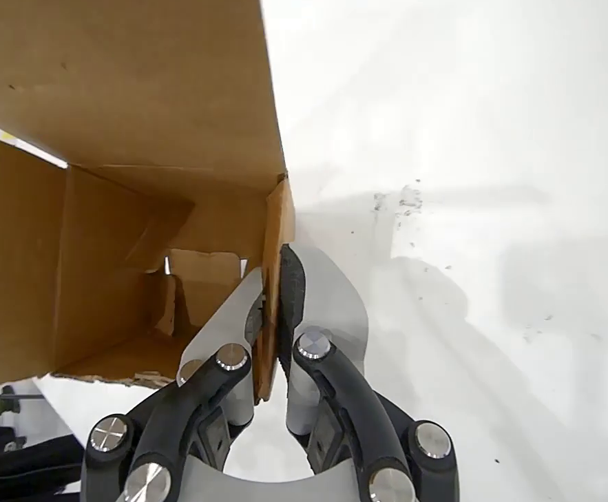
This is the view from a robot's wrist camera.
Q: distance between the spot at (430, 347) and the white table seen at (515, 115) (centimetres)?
10.7 centimetres
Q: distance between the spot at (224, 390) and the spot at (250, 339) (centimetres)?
2.3 centimetres
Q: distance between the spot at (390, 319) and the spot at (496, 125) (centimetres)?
9.9 centimetres
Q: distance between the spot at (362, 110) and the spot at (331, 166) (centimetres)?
3.4 centimetres
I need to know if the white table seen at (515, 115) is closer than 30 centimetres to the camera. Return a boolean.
True
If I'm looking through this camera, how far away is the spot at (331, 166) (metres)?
0.187 metres
